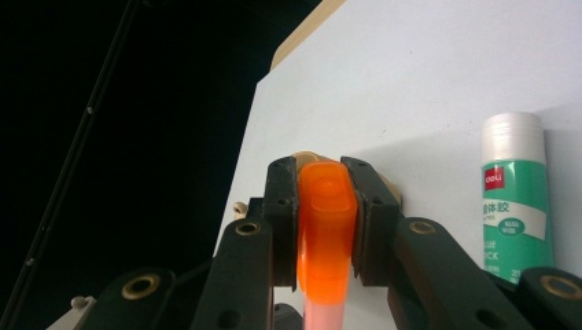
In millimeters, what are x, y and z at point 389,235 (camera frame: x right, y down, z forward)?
(26, 18, 77)

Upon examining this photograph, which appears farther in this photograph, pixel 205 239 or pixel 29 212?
pixel 205 239

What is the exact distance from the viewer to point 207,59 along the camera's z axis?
86.9cm

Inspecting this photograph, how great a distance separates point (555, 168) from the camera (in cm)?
14.1

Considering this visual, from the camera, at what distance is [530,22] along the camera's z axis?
170 mm

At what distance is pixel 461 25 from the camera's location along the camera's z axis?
211 mm

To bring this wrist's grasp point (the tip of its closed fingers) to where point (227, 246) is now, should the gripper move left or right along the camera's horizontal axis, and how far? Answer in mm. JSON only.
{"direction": "left", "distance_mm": 23}

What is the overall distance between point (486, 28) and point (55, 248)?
0.87 m

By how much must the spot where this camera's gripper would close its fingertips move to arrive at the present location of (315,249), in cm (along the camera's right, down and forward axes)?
(-0.2, 1.6, -2.5)

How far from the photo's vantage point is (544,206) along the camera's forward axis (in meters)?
0.13

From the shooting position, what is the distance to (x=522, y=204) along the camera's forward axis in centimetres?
12.9

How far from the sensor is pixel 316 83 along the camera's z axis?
0.38 m

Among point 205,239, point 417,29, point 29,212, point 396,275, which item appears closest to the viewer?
point 396,275

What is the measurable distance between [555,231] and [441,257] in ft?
0.38

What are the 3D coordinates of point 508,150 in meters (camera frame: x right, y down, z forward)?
(0.102, -0.007, 0.138)

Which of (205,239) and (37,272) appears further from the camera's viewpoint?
(205,239)

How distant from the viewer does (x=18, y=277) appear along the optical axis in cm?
64.9

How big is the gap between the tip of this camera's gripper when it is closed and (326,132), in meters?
0.22

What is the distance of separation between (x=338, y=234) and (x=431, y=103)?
0.562ft

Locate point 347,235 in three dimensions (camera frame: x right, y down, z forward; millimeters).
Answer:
(17, 20, 85)

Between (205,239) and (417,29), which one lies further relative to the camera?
(205,239)

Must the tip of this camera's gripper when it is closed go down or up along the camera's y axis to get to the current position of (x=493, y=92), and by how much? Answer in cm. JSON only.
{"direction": "up", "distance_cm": 5.2}

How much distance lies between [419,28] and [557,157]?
0.507ft

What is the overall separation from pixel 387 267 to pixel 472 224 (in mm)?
118

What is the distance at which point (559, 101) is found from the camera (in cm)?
14.8

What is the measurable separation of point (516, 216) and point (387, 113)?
141mm

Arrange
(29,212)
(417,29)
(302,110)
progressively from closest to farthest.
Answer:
(417,29) → (302,110) → (29,212)
